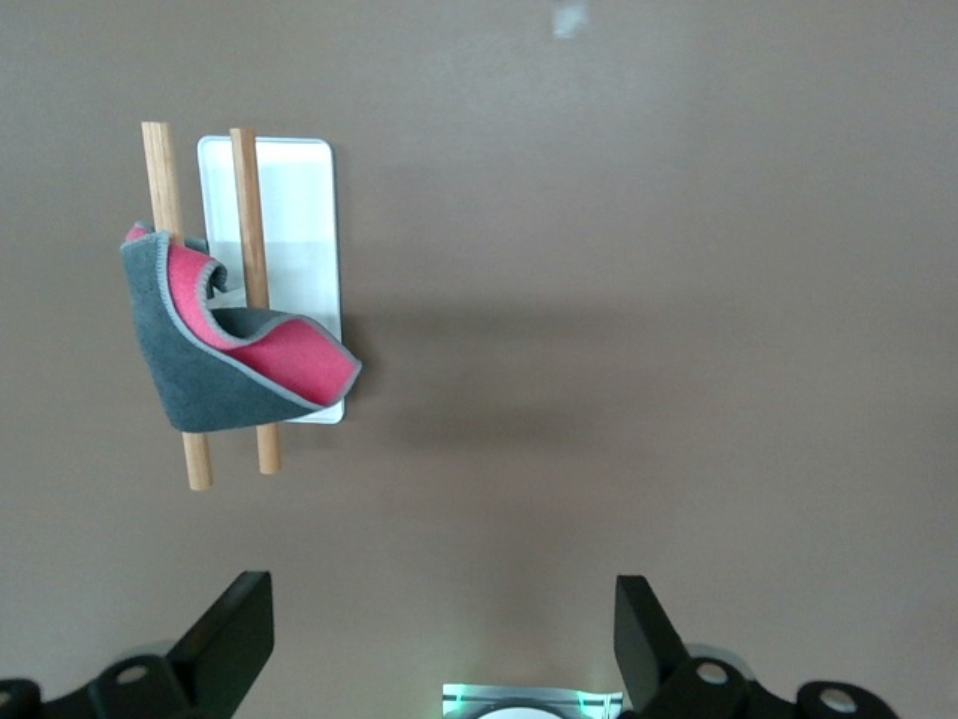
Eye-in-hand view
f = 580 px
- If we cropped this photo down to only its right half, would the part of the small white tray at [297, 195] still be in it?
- no
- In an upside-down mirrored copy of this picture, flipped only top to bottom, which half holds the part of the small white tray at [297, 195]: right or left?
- left
